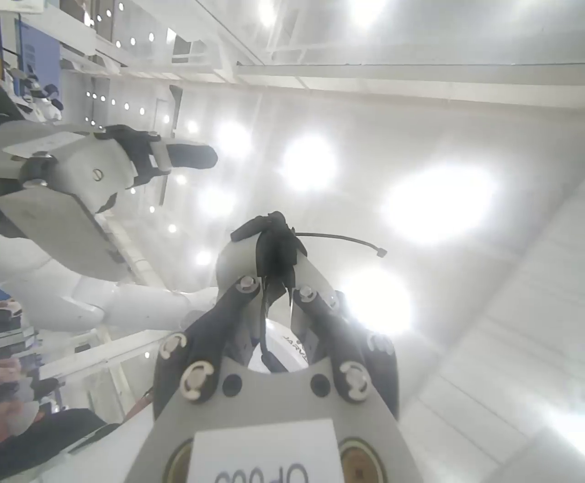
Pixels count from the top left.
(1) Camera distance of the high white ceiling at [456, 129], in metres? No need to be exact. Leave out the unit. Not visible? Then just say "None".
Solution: 3.8
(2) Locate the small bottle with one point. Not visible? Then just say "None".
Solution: None
